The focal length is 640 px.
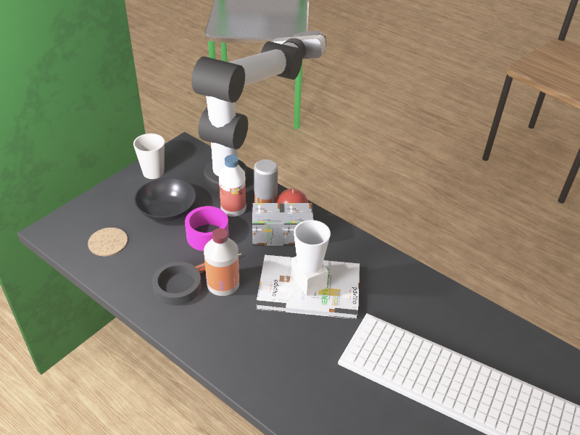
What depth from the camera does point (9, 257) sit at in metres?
1.692

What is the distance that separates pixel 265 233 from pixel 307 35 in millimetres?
711

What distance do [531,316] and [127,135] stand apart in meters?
1.485

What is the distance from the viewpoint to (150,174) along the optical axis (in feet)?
5.140

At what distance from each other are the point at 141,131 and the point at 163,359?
0.736m

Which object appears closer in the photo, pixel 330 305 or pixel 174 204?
pixel 330 305

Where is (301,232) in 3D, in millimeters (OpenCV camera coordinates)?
(22, 29, 1265)

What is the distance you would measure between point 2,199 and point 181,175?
449 mm

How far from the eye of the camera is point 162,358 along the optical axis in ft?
6.794

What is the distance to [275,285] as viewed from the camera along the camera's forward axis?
1.321 meters

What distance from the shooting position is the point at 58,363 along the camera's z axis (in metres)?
2.046

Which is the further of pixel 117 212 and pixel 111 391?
pixel 111 391

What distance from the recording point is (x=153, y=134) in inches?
61.41

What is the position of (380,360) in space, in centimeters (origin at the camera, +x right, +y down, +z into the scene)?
(16.9, 26.6, 118.9)

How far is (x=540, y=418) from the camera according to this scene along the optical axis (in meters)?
1.112

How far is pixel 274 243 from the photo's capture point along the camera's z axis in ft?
4.644

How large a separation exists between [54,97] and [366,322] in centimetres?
94.1

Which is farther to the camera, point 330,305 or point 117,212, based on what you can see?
point 117,212

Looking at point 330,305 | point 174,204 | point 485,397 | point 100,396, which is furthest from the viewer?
point 100,396

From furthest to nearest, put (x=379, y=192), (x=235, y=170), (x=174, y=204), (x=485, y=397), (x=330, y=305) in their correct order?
(x=379, y=192), (x=174, y=204), (x=235, y=170), (x=330, y=305), (x=485, y=397)

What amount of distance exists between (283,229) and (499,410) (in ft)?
1.839

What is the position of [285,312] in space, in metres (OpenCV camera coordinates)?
(-0.009, 0.190, 1.288)

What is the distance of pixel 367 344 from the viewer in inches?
47.82
